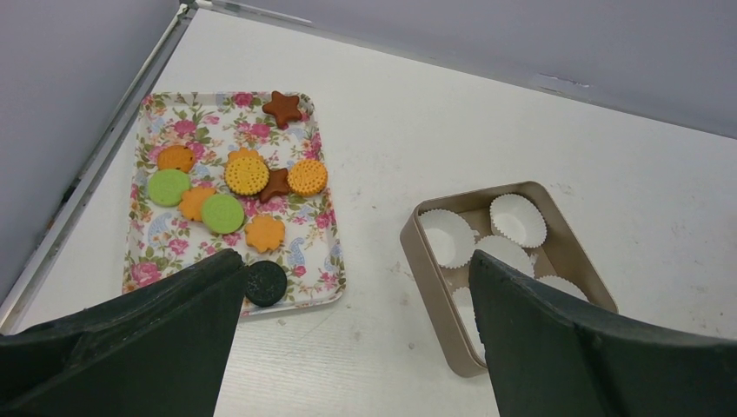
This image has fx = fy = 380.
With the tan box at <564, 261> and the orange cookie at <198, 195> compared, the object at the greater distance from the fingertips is the tan box.
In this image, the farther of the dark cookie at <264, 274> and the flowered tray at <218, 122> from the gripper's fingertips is the flowered tray.
